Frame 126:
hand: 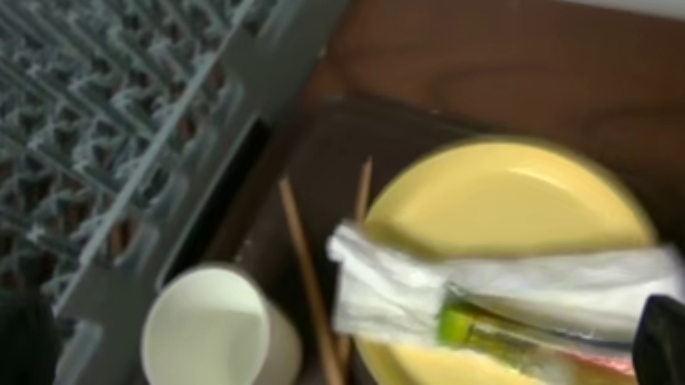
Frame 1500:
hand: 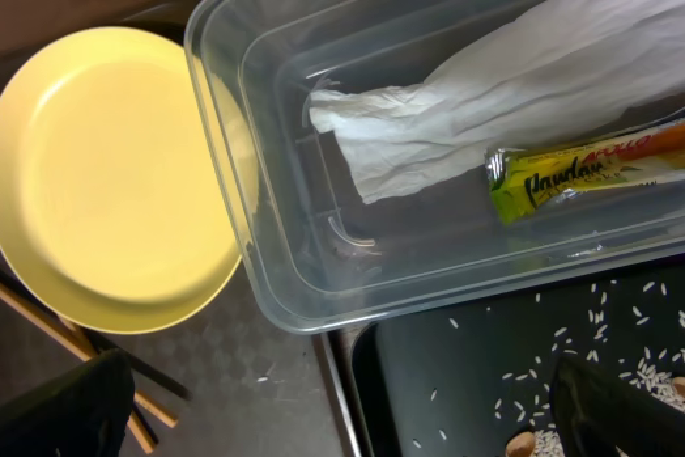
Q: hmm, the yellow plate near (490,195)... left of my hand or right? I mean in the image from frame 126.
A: Right.
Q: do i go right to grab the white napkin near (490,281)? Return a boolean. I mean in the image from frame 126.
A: True
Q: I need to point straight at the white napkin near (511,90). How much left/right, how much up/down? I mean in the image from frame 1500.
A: Right by 8.9 cm; up by 4.8 cm.
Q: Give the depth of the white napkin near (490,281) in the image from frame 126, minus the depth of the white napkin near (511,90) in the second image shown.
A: 12.8 cm.
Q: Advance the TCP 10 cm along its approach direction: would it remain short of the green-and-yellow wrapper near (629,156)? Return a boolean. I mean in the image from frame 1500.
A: True
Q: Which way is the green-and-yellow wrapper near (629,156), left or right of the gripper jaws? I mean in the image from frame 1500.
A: Right.
